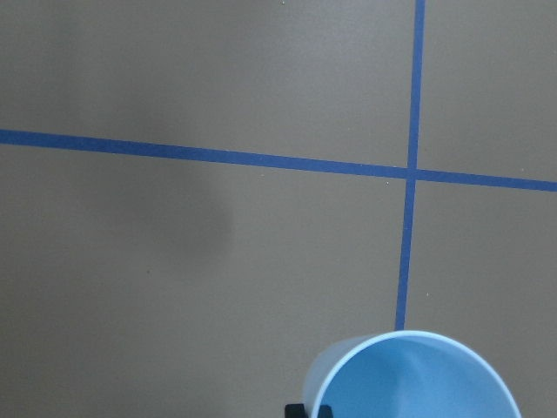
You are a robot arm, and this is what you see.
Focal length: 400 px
camera-to-spot at <512, 384> distance: 16.6 in
est. distance the spot at <197, 104> to the spot at <359, 311>: 9.0 in
the spot at <210, 362> depth from viewpoint: 13.0 in
camera-to-spot at <389, 278> distance: 14.7 in
the spot at <197, 104> distance from lens: 12.5 in
camera-to-spot at <114, 393> distance: 12.3 in
the spot at <359, 311> camera depth: 14.5 in
camera range to the spot at <389, 336>: 7.4 in
